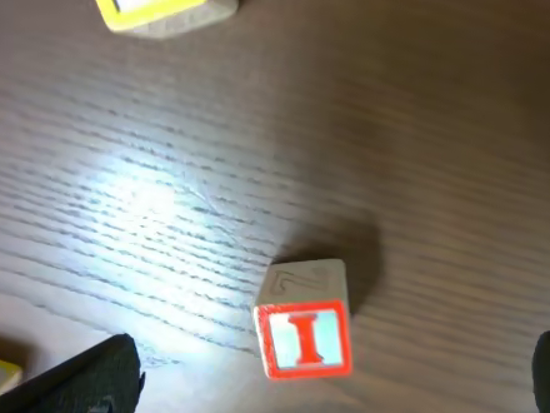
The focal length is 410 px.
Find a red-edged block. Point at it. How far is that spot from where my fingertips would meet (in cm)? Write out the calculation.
Where the fingertips would meet: at (329, 365), depth ≈ 9.5 cm
Red-edged block: at (301, 329), depth ≈ 13.4 cm
Ahead = object depth − fingertip depth = 13.4 − 9.5 = 3.9 cm
Right of the fingertips ≈ -0.9 cm
Down from the fingertips ≈ 0.3 cm
Distance = √(ahead² + right² + down²) = √(3.9² + (-0.9)² + 0.3²) = 4.0 cm
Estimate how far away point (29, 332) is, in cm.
17.1
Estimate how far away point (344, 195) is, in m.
0.149
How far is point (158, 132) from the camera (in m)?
0.142
